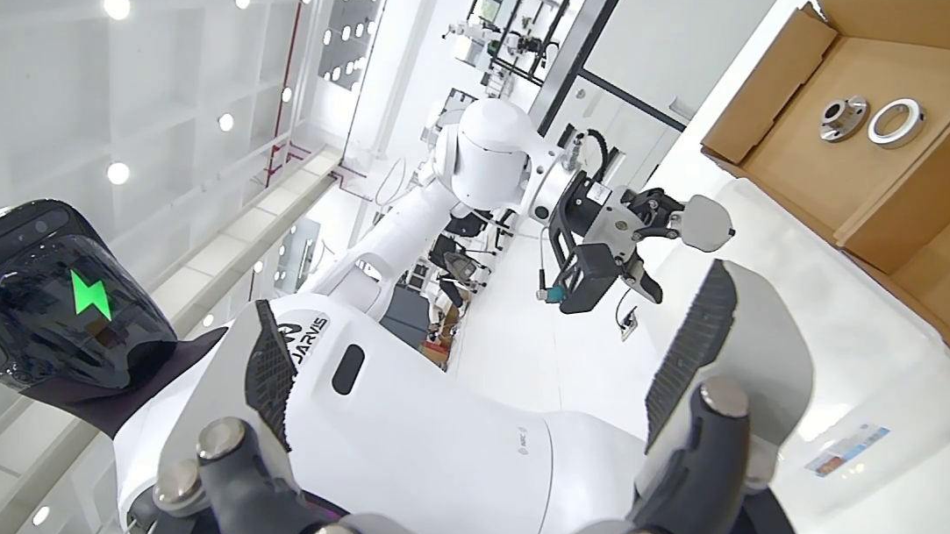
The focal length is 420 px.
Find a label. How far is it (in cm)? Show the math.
Location: (845, 449)
Opposite edges: (813, 471), (877, 426)
Size in pixels = √((877 - 813)² + (471 - 426)²) = 78 px
Real size ≈ 6.6 cm
Depth = focal length · real size / size in pixels = 420 · 6.6 / 78 = 35.5 cm
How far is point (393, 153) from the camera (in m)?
6.859
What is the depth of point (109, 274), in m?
0.454
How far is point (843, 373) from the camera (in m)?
0.364
